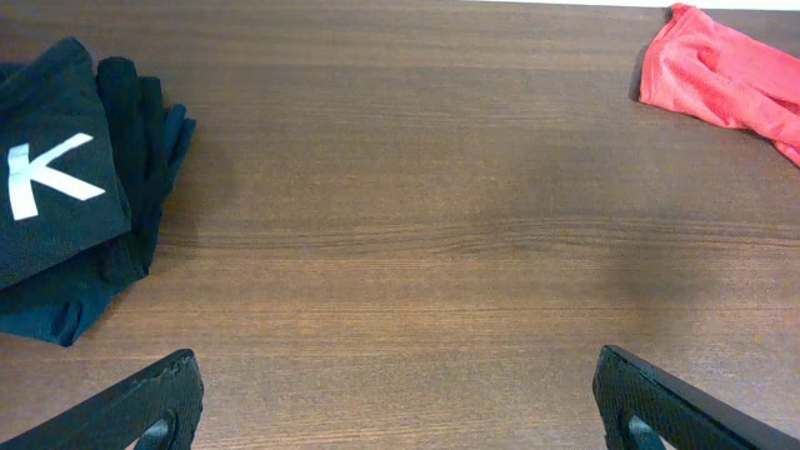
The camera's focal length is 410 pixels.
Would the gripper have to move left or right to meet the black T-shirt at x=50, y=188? From the hand's current position, the black T-shirt at x=50, y=188 is to the left.
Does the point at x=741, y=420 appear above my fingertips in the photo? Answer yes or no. No.
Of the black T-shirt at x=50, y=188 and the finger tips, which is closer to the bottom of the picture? The finger tips are closer to the bottom edge than the black T-shirt at x=50, y=188.
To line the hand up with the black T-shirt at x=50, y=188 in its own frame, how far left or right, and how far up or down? The sideways and vertical offset from the gripper's axis to the black T-shirt at x=50, y=188 is 28.2cm to the left and 4.2cm down.
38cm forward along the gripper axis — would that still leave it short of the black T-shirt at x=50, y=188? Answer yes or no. no
